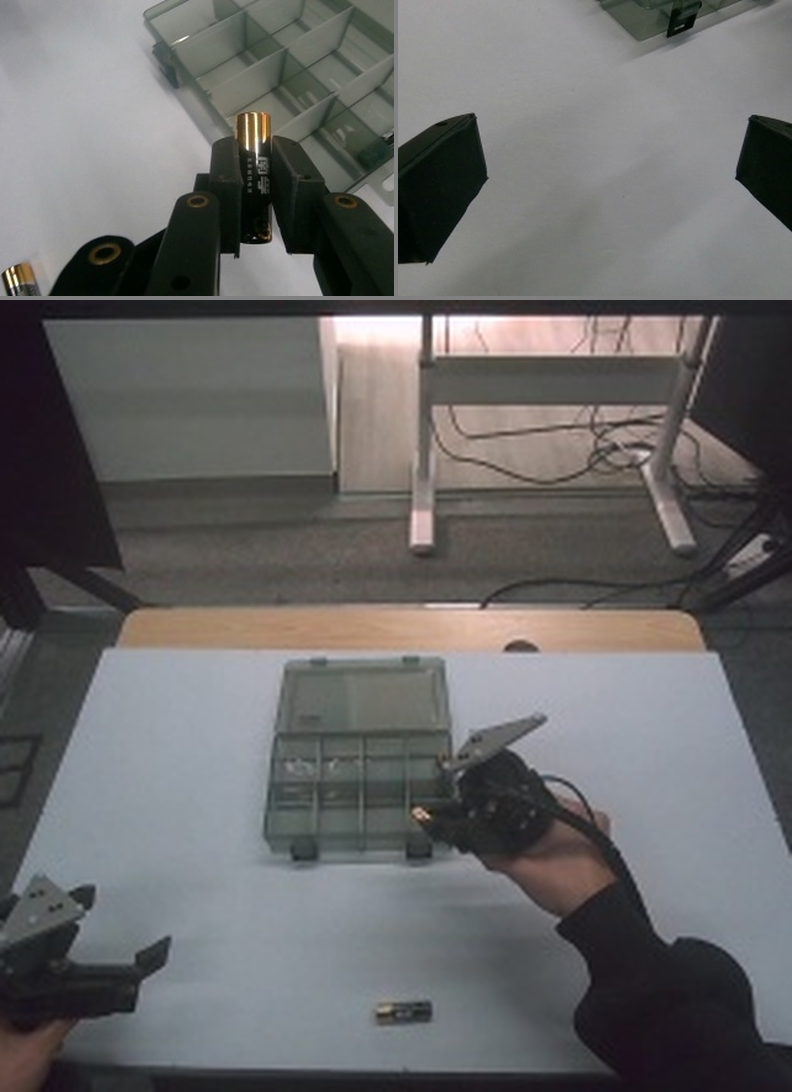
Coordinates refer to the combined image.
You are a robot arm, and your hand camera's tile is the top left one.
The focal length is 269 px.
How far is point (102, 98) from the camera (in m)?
0.231
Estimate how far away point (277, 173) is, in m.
0.091
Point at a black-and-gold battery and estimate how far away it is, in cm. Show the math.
Pixel: (254, 179)
Edges: (253, 112), (253, 243)
Apparent size = 243 - 112 = 131 px
Physical size ≈ 4.8 cm
Distance from the camera = focal length · physical size / apparent size = 269 · 4.8 / 131 = 9.9 cm
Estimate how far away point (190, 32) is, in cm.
24.4
